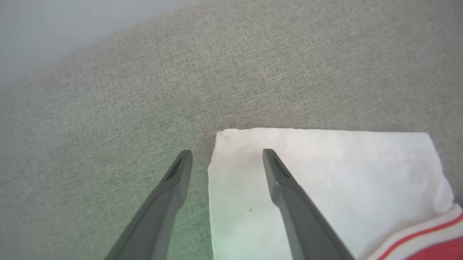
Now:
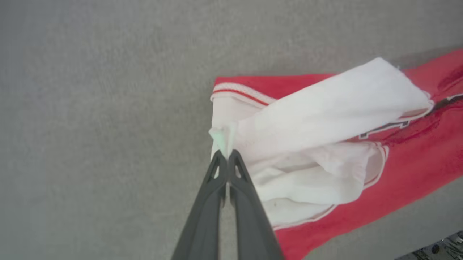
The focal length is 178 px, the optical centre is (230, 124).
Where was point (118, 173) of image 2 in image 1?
out of view
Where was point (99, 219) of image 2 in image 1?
out of view
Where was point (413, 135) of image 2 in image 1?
out of view
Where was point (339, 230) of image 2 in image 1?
out of view
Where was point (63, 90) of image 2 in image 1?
out of view
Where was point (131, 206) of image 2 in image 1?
out of view
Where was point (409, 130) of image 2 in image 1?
out of view
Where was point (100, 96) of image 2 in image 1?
out of view
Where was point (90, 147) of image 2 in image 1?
out of view
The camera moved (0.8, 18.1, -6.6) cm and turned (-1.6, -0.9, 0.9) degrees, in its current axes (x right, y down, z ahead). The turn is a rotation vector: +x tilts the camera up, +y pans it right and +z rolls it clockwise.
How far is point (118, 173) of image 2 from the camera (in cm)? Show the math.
Match in image 1: out of view, so can't triangulate
Depth by eye ≈ 18.9 cm
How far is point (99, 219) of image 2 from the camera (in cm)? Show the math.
Match in image 1: out of view, so can't triangulate
Depth by eye ≈ 19.2 cm
